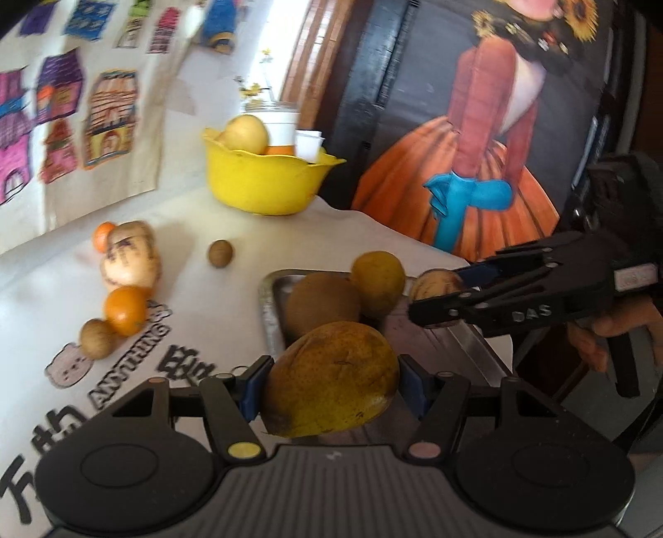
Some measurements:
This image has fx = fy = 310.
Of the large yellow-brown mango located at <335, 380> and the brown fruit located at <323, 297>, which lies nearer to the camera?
The large yellow-brown mango
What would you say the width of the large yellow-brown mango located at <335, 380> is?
~5.6 cm
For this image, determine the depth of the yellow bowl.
~36.4 cm
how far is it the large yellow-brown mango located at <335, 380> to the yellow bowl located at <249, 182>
~32.0 cm
